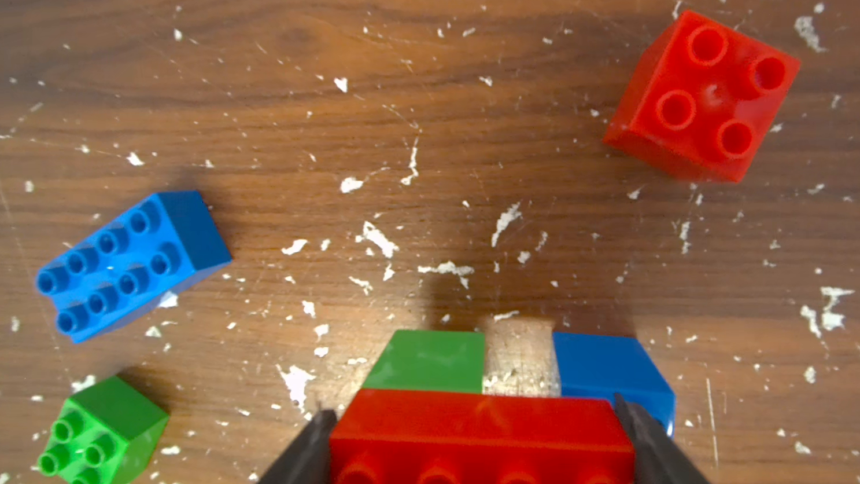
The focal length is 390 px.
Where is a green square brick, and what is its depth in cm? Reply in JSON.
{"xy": [107, 431], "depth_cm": 15.6}
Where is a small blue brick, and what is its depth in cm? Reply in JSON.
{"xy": [161, 247], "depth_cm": 14.5}
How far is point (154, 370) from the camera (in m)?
0.173
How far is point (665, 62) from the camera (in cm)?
10.1
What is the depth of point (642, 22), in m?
0.135
